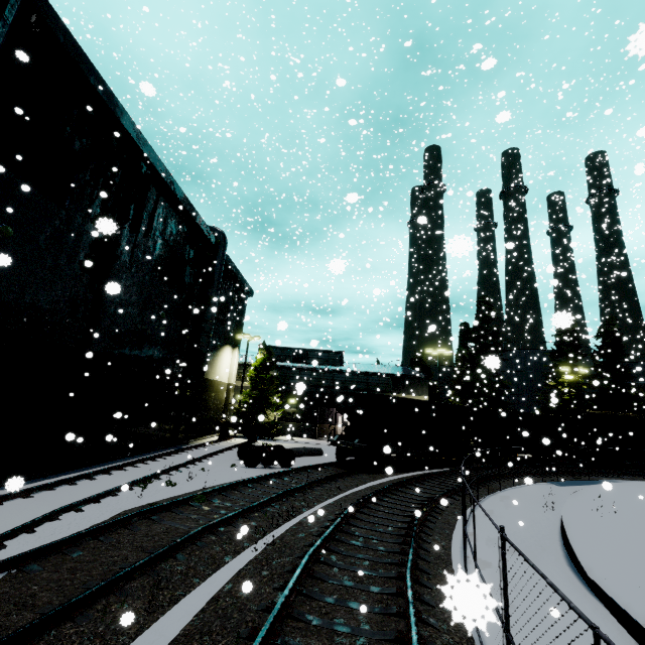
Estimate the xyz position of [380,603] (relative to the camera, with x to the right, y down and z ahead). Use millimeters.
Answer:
(1048, 5076, 5832)

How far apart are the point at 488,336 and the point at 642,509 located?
30.5m

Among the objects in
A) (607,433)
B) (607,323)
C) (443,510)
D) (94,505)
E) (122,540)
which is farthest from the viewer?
(607,323)

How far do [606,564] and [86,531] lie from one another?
1263cm

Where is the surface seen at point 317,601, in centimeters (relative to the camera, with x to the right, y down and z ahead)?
(-8, 497, 575)

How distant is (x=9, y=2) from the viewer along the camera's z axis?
8695 millimetres

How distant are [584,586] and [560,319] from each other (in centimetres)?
911

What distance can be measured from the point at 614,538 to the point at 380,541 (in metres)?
7.99

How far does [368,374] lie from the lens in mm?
36688

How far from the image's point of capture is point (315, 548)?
7.30 meters

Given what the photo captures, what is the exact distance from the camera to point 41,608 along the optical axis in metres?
4.95

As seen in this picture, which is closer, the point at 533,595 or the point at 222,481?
the point at 533,595

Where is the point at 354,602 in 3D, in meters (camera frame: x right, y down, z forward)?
(0.57, 5.02, 5.79)

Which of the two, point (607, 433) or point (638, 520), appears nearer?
point (638, 520)

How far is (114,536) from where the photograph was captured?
7.57m

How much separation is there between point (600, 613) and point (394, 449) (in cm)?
1347

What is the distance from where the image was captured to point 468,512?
491 inches

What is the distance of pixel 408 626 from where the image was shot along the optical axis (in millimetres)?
5105

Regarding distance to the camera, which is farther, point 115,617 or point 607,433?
point 607,433

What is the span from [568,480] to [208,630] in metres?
26.0

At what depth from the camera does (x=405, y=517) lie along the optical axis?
10836 mm

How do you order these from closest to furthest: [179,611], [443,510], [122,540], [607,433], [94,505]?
1. [179,611]
2. [122,540]
3. [94,505]
4. [443,510]
5. [607,433]

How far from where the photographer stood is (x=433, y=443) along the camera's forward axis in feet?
73.2
